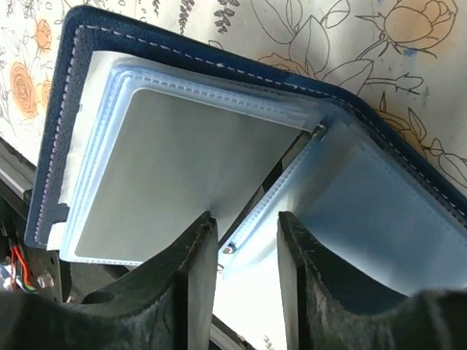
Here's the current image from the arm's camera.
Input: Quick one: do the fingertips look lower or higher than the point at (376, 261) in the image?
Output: Higher
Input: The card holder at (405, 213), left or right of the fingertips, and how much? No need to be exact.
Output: 2 in right
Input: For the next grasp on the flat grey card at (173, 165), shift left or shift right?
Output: Left
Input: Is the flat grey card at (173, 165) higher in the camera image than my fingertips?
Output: Yes
